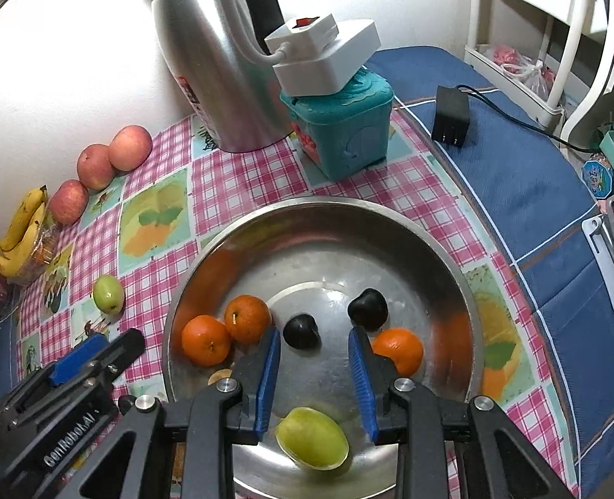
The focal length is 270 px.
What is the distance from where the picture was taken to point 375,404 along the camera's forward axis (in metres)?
0.067

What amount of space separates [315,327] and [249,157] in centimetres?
20.8

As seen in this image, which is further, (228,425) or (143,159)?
(143,159)

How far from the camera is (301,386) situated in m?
0.185

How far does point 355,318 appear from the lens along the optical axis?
0.184 metres

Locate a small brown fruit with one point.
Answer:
(220, 377)

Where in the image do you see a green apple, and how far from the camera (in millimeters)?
(109, 294), 224 millimeters

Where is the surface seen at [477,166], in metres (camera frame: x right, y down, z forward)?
(0.176, -0.090, 0.232)

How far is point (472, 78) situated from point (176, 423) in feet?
1.627

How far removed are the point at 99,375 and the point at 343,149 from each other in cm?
23.7

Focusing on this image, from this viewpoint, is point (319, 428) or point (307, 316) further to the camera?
point (307, 316)

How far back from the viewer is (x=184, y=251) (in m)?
0.258

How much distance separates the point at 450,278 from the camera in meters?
0.165

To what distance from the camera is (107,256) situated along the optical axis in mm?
283

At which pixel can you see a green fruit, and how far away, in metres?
(312, 444), 0.134 metres

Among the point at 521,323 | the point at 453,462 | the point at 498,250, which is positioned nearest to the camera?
the point at 453,462

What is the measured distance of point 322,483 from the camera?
138 millimetres

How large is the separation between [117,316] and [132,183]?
19.9cm

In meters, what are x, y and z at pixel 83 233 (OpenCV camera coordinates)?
(-0.355, -0.032, 0.321)

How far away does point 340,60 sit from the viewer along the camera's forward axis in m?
0.157

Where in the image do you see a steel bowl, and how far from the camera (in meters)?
(401, 227), 0.186 meters

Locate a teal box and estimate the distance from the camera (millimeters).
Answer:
(344, 121), 187 millimeters

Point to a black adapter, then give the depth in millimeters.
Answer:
[451, 117], 220 millimeters
